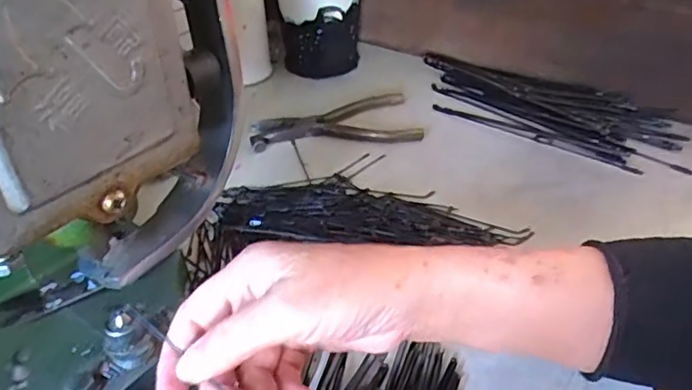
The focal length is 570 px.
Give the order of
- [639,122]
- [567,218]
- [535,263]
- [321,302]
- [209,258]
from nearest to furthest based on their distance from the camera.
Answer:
[321,302]
[535,263]
[209,258]
[567,218]
[639,122]

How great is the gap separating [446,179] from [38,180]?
34.8cm

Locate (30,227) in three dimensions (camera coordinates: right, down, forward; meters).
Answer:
(-0.107, 0.011, 0.193)

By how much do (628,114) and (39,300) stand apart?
505mm

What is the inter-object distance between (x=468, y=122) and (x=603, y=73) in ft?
0.510

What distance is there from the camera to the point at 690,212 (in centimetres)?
44.6

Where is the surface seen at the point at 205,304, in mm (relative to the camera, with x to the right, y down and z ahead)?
(-66, 51, 266)

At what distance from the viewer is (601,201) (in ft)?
1.502

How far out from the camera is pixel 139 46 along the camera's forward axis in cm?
19.9

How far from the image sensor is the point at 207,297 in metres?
0.266

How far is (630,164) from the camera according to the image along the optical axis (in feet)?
1.580

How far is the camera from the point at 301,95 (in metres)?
0.622

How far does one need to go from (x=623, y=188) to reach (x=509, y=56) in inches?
8.96

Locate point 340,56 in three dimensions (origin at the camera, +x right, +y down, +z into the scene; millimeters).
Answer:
(-6, -147, 605)

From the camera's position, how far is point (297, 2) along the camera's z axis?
0.580 meters

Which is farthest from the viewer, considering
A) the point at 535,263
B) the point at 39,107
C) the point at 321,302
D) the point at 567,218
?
the point at 567,218

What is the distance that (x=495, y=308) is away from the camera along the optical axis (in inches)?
10.59

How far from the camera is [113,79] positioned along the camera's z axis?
195 millimetres

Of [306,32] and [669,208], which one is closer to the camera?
[669,208]

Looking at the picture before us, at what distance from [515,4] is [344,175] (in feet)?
0.903

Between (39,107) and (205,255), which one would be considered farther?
(205,255)

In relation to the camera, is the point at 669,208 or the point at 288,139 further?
the point at 288,139

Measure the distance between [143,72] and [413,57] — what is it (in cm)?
50.4
